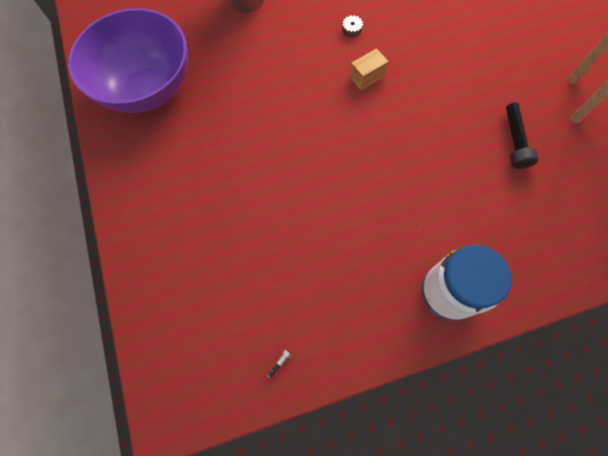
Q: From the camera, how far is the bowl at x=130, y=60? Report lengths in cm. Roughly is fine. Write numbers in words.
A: fifty-eight centimetres
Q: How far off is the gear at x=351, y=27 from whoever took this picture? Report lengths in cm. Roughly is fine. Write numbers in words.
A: fifty-nine centimetres
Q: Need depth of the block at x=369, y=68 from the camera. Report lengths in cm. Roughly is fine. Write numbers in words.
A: fifty-four centimetres
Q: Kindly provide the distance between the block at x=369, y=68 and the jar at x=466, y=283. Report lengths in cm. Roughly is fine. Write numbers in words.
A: thirty-two centimetres
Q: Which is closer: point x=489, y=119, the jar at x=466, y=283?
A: the jar at x=466, y=283
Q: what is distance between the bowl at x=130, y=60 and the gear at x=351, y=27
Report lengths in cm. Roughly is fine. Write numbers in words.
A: thirty-two centimetres
